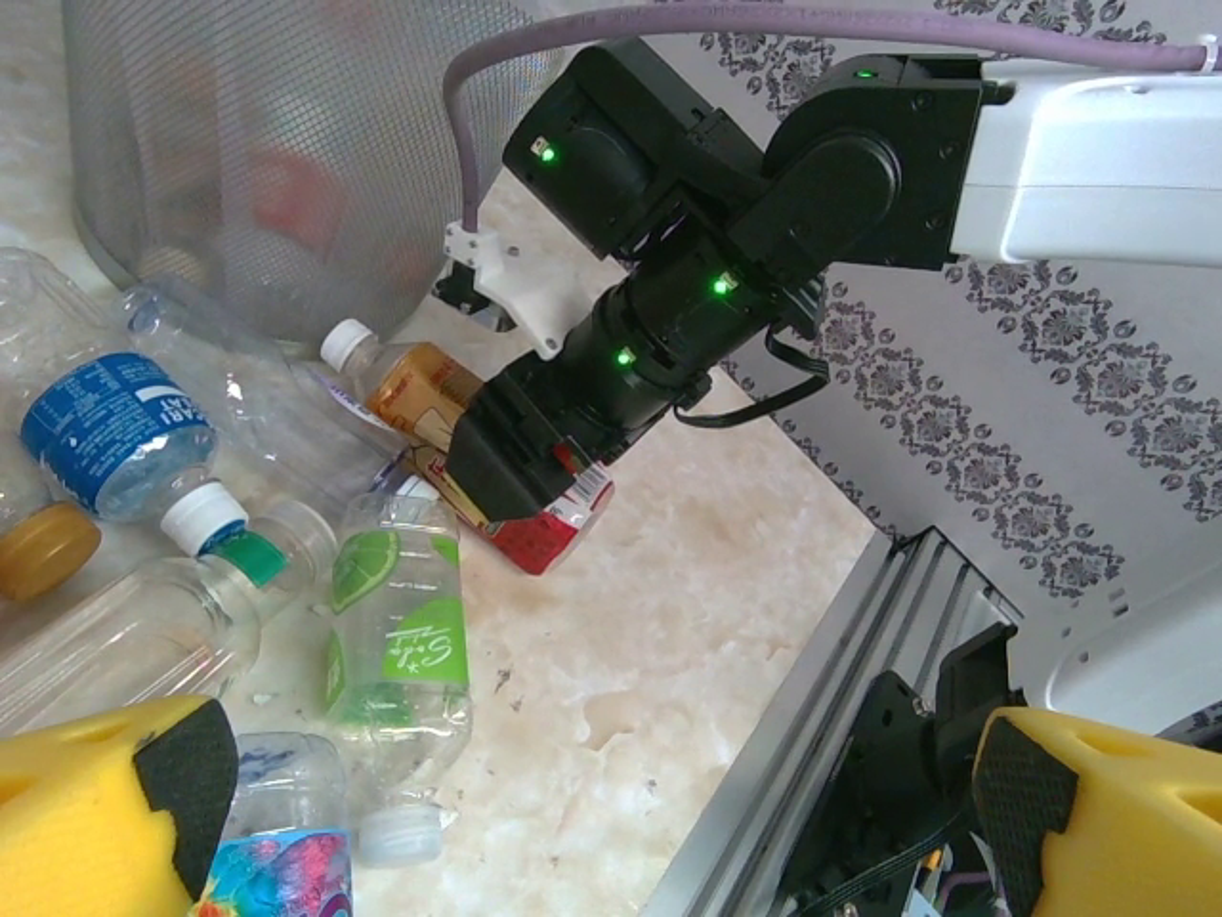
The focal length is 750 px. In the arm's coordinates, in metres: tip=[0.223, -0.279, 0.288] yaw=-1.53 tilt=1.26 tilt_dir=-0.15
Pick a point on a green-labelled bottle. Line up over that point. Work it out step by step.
Green-labelled bottle: pixel (390, 642)
Where the gripper would land: below the picture
Error right in the picture ≈ 0.018 m
Error up in the picture ≈ 0.123 m
Picture right, in the arm's axes = (cos(yaw), sin(yaw)) = (cos(-1.53), sin(-1.53)) = (0.041, -0.999)
Picture up, in the arm's axes = (-sin(yaw), cos(yaw)) = (0.999, 0.041)
Move = error right × picture right + error up × picture up = 0.018 × (0.041, -0.999) + 0.123 × (0.999, 0.041) = (0.124, -0.013) m
Target = tip + move = (0.223, -0.279) + (0.124, -0.013) = (0.347, -0.292) m
Distance to move = √(0.124² + (-0.013)²) = 0.125 m
Lined up before moving (within 0.02 m)? 0.125 ≥ 0.02, so no
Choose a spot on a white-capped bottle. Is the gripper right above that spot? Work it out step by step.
White-capped bottle: pixel (413, 383)
Where the gripper would land: below the picture
Error right in the picture ≈ -0.003 m
Error up in the picture ≈ 0.267 m
Picture right, in the arm's axes = (cos(yaw), sin(yaw)) = (cos(-1.53), sin(-1.53)) = (0.041, -0.999)
Picture up, in the arm's axes = (-sin(yaw), cos(yaw)) = (0.999, 0.041)
Move = error right × picture right + error up × picture up = -0.003 × (0.041, -0.999) + 0.267 × (0.999, 0.041) = (0.267, 0.014) m
Target = tip + move = (0.223, -0.279) + (0.267, 0.014) = (0.490, -0.265) m
Distance to move = √(0.267² + 0.014²) = 0.267 m
Lined up (within 0.02 m)? 0.267 ≥ 0.02, so no
